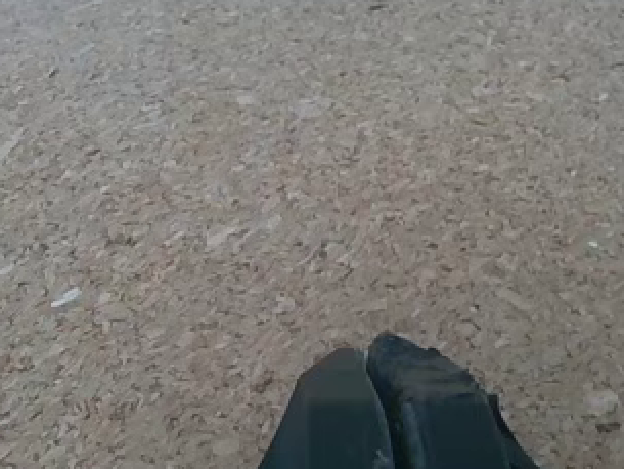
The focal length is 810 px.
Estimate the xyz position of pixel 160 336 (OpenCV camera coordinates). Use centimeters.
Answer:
(-2.2, 1.5, 11.5)

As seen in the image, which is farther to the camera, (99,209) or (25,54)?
(25,54)

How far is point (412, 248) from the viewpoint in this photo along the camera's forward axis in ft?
0.41

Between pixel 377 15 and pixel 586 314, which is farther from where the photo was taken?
pixel 377 15

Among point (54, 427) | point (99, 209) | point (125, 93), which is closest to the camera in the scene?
point (54, 427)

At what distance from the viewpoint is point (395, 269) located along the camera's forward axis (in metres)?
0.12

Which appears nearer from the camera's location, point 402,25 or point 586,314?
point 586,314

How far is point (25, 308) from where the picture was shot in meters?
0.12

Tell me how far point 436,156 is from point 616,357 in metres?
0.05

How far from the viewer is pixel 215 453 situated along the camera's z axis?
10.1cm

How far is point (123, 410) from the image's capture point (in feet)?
0.35

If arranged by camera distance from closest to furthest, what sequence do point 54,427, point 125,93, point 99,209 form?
point 54,427 → point 99,209 → point 125,93

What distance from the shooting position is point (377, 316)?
0.12 m

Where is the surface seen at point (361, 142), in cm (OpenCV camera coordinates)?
(0.9, -1.6, 14.3)

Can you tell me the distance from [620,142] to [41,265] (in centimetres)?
9.7

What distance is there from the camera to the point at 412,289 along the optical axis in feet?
0.39

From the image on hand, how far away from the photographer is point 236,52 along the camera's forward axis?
16.5 cm

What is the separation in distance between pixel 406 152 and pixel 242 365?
0.05 metres

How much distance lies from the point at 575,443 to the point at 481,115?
2.60 inches

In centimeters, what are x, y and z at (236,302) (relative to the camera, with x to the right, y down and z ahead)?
(-1.1, 1.0, 11.9)

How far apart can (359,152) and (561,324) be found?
47 millimetres

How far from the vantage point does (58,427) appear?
0.11 m

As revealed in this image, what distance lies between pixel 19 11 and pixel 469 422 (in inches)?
5.88
